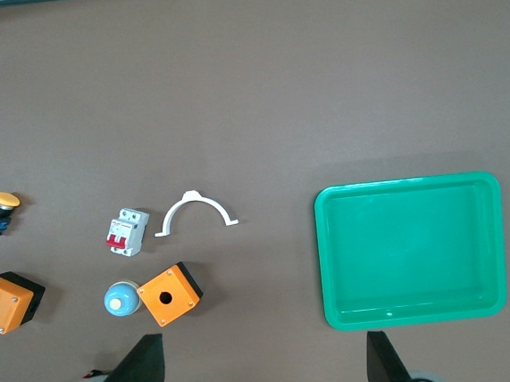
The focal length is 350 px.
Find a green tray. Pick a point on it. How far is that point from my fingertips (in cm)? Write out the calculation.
Where the fingertips would meet: pixel (265, 338), depth ≈ 16.4 cm
Green tray: pixel (412, 247), depth ≈ 63.9 cm
Forward = object depth - fingertip depth = 63.9 - 16.4 = 47.5 cm
Right of the fingertips ≈ 24.1 cm
Down from the fingertips ≈ 0.5 cm
Distance = √(forward² + right² + down²) = √(47.5² + 24.1² + 0.5²) = 53.3 cm
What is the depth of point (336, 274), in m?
0.643
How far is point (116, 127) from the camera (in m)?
0.623
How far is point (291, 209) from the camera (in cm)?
63.5
